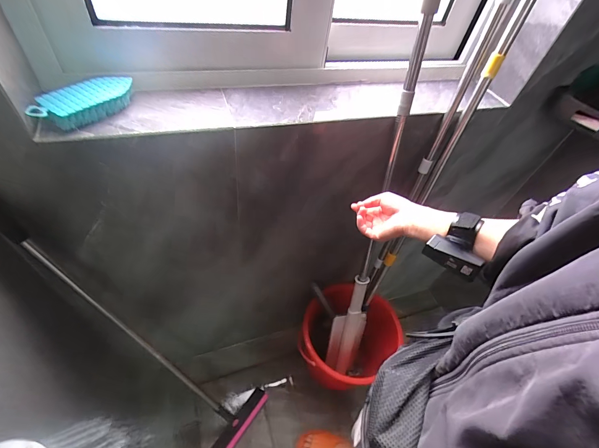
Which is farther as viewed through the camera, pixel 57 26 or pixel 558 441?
pixel 57 26

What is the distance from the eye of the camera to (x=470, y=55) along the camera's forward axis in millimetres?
716

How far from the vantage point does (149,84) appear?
1.686 ft

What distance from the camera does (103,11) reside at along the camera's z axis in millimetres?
950

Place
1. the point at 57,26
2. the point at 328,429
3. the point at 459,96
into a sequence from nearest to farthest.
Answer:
the point at 57,26
the point at 459,96
the point at 328,429

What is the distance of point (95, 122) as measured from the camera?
17.60 inches

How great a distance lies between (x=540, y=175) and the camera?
0.936m

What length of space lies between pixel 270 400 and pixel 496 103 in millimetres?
1129

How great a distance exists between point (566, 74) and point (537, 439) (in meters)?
0.762

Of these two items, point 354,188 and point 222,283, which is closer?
point 354,188

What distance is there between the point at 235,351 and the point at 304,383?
28.5cm

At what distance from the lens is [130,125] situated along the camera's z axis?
0.457m

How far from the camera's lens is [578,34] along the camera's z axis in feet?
1.882

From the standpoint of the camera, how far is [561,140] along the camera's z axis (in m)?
0.828

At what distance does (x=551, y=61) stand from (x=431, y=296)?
112.0 cm

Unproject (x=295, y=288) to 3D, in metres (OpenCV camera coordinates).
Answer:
(-0.014, 0.213, 1.020)

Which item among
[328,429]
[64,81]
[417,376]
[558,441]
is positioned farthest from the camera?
[328,429]

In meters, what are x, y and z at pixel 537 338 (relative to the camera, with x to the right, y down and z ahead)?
(0.159, 0.077, 0.205)

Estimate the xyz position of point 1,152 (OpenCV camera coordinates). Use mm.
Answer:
(-389, -93, 407)

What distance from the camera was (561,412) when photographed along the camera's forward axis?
0.537 ft

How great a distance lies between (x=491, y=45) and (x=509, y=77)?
0.498 feet

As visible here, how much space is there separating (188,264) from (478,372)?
2.036ft

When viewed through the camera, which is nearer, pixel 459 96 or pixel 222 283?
pixel 459 96
